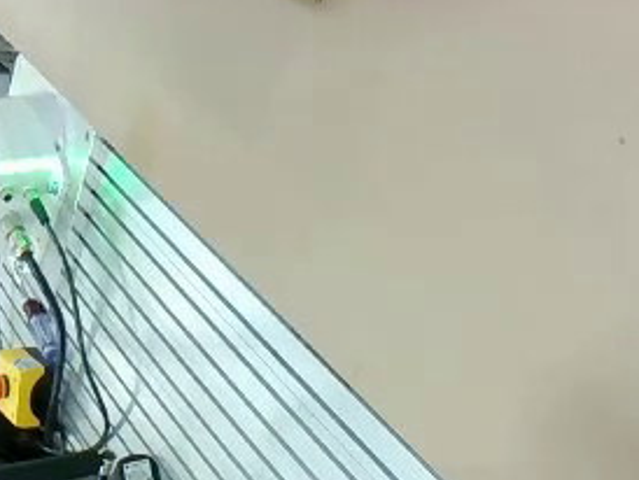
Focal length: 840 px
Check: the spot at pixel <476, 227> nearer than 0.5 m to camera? yes
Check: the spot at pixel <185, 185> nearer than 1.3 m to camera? yes
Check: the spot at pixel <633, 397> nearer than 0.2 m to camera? no
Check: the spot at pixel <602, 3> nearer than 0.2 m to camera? no
